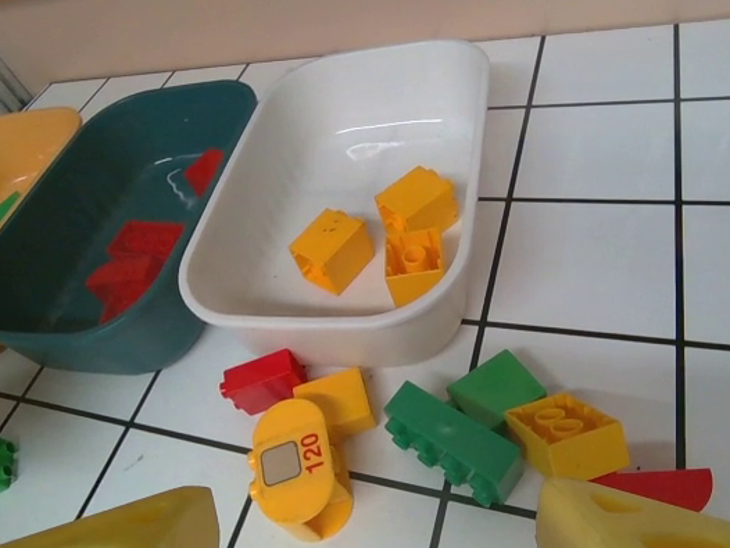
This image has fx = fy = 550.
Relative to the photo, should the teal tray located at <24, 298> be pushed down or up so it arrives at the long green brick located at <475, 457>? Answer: Down
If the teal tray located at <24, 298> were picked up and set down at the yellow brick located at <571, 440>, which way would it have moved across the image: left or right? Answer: Right
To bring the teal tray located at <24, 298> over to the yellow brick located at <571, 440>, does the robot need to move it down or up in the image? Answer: Down
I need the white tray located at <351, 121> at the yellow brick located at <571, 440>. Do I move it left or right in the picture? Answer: Right
